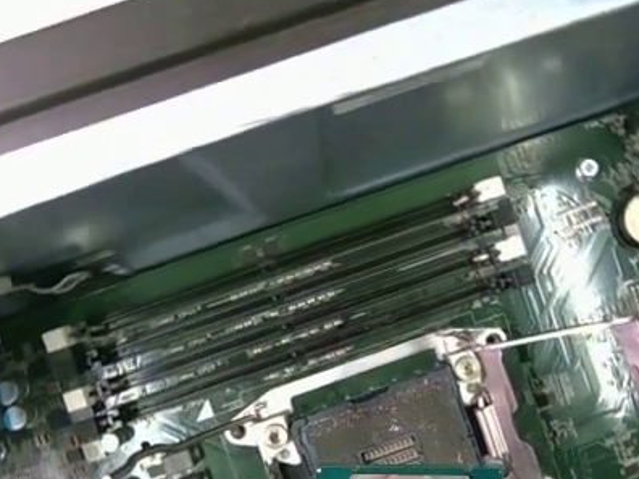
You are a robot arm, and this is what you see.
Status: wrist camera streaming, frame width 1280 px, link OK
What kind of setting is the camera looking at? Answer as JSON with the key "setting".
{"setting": "the inside of a computer case, with metal panels alongside"}
I want to know how far the spot seen at (615, 418) is from the camera.
Along the camera's viewing axis, the spot seen at (615, 418) is 21.6 centimetres out.
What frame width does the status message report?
1280 px
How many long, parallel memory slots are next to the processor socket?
Four slots
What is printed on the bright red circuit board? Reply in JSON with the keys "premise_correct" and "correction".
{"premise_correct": false, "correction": "The circuit board is green, not bright red."}
